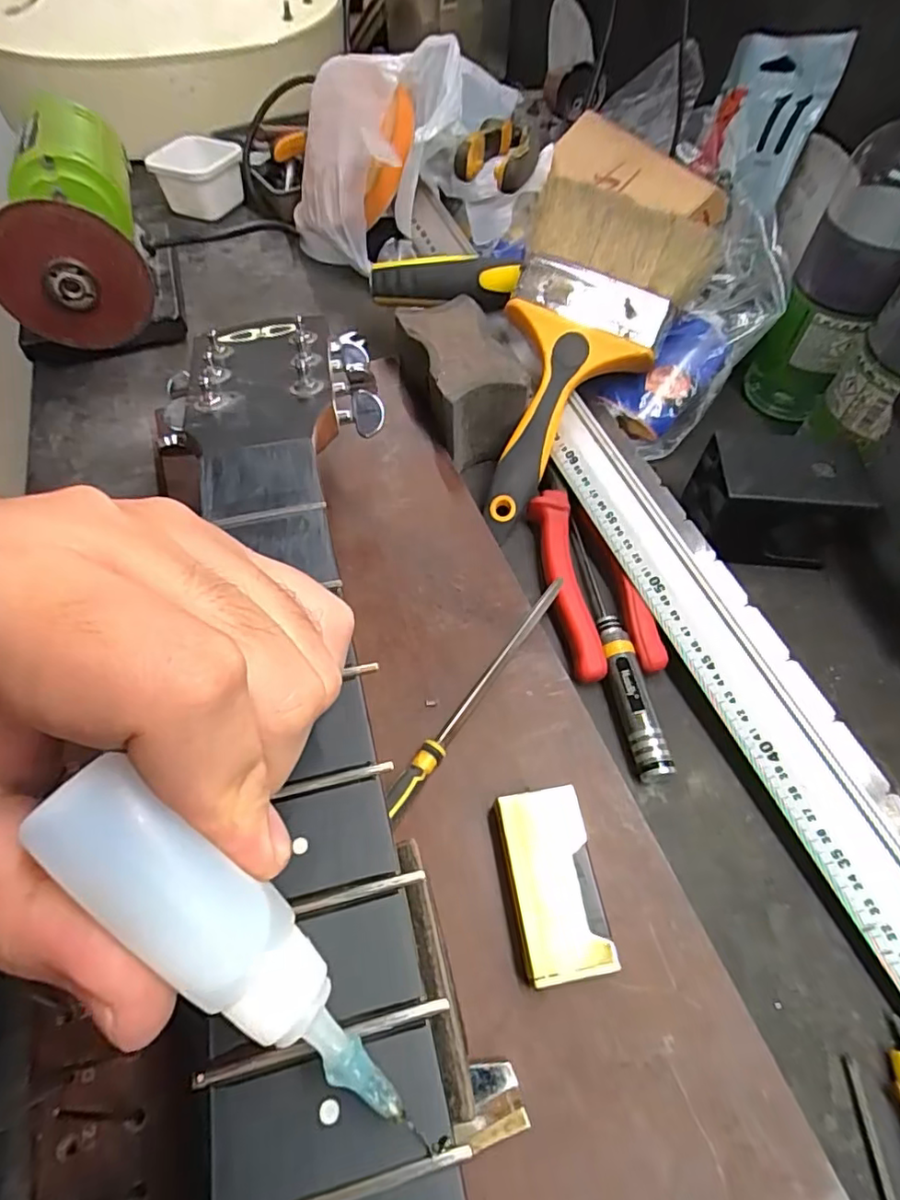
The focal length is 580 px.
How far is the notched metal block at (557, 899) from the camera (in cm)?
23.5
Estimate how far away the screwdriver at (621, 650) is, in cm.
32.3
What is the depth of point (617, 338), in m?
0.354
